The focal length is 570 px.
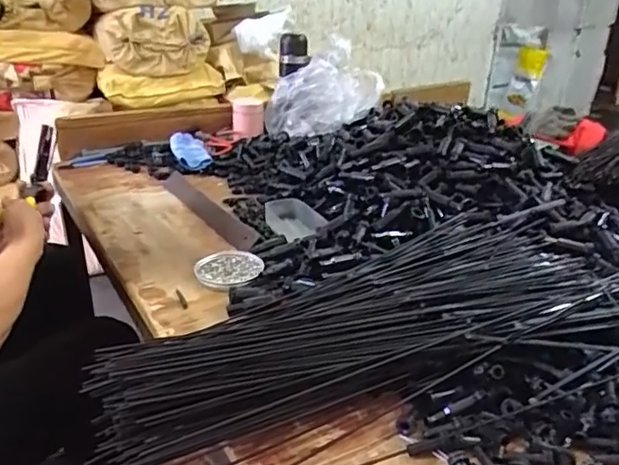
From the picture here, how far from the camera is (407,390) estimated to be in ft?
1.787

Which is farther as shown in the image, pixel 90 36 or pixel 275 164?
pixel 90 36

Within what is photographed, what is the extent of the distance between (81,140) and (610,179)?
0.991 m

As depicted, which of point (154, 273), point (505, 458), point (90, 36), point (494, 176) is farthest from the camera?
point (90, 36)

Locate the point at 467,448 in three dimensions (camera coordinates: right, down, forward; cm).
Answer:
(13.8, 18.9, 49.7)

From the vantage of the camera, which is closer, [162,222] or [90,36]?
[162,222]

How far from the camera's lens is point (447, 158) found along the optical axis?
891mm

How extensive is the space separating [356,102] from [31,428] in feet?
2.601

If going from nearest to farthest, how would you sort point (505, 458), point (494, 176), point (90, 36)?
point (505, 458), point (494, 176), point (90, 36)

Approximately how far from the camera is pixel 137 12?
1.992m

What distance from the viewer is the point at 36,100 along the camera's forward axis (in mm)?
2002

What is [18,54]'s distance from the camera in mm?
2007

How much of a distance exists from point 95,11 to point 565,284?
202.4cm

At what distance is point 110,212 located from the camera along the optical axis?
907 mm

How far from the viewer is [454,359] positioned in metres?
0.546

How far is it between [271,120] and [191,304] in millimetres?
603

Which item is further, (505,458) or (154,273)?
(154,273)

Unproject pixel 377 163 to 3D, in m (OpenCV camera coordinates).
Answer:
(0.108, -0.110, 0.906)

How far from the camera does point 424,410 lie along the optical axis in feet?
1.748

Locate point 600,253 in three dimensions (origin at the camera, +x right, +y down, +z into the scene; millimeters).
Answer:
(382, 28, 748)

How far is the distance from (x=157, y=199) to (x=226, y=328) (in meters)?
0.420

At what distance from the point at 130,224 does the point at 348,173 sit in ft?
1.144

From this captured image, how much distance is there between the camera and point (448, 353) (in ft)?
1.806
